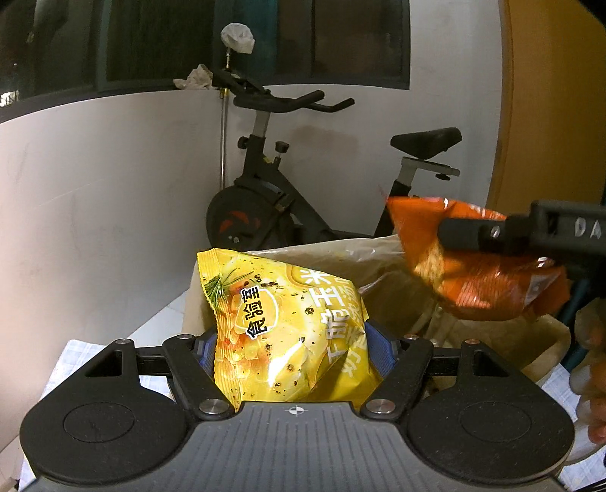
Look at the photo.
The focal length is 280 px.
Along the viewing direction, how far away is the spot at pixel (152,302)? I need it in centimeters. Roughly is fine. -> 114 centimeters
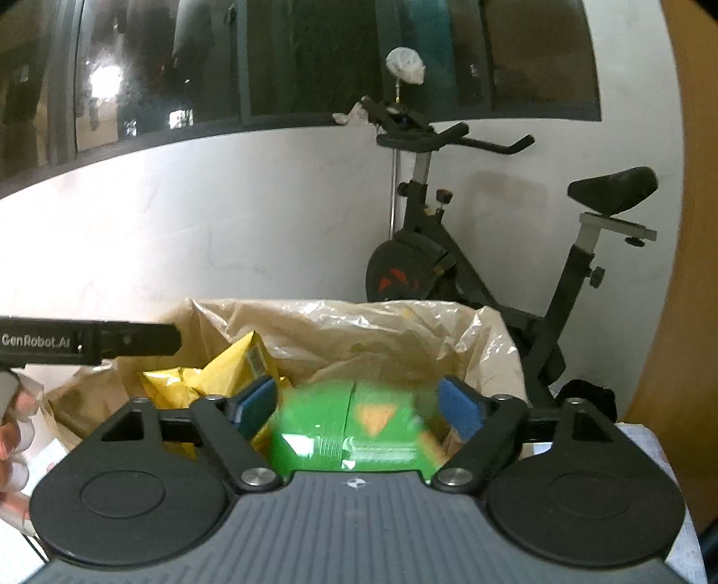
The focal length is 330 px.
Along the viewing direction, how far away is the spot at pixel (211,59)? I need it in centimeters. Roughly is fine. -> 97 centimeters
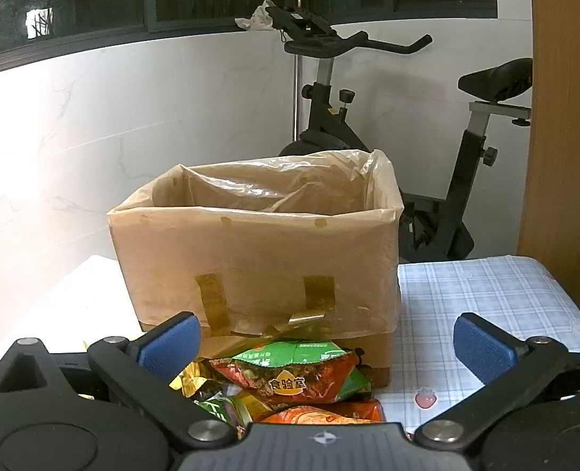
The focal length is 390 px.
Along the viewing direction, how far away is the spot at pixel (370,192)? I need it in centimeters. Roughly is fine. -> 50 centimeters
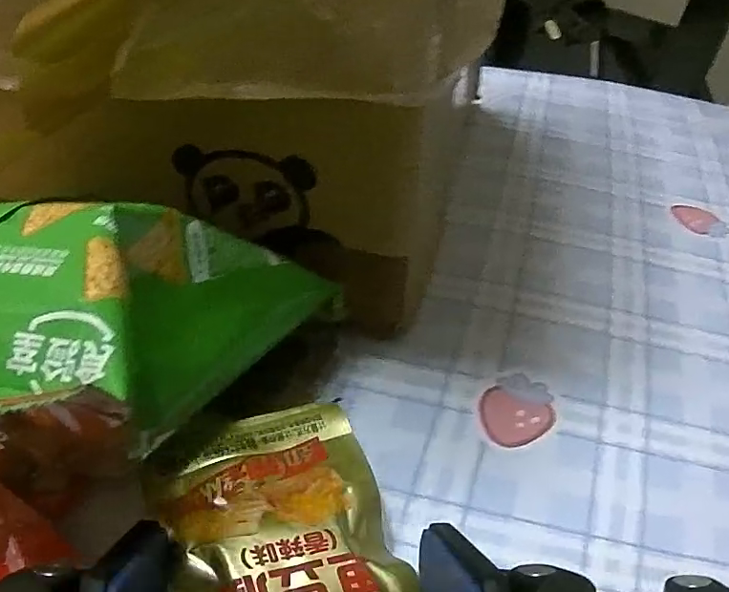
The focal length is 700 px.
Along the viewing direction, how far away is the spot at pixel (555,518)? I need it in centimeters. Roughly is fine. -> 19 centimeters
